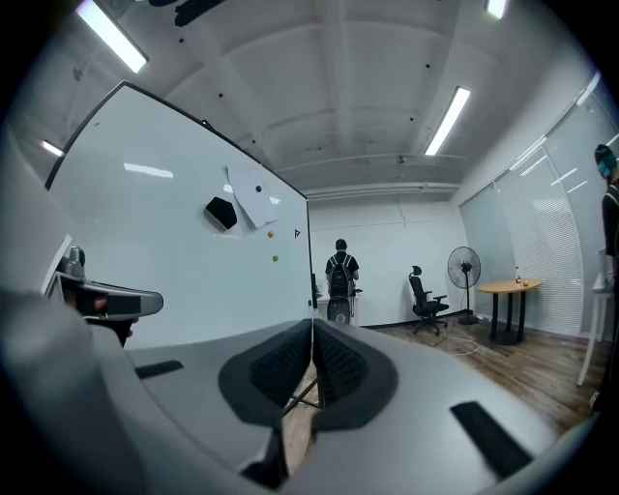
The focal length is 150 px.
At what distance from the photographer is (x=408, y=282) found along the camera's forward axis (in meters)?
2.676

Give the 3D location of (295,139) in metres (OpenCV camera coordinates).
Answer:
(-0.338, -2.262, 2.644)

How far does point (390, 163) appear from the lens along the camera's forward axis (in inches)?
112.61

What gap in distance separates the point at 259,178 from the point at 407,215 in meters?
3.379

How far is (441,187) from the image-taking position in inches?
94.70

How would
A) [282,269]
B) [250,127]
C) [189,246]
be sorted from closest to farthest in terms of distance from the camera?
[189,246] → [282,269] → [250,127]

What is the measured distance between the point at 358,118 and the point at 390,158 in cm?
111.2

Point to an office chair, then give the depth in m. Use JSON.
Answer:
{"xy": [426, 301], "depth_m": 2.109}

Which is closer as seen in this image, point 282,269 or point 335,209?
point 282,269

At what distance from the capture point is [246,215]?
0.589m

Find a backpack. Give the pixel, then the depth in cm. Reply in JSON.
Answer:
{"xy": [338, 281], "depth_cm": 193.6}

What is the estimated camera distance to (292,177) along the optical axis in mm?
3409

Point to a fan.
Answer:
(464,266)

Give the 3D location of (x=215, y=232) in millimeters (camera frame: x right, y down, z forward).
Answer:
(-339, -52, 458)

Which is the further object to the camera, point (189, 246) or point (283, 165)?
point (283, 165)

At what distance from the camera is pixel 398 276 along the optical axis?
9.032 feet

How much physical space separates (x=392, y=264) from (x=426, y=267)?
778mm

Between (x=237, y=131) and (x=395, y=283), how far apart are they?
444.7 centimetres

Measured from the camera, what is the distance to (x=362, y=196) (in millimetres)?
3284

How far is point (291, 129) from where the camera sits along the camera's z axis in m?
2.386
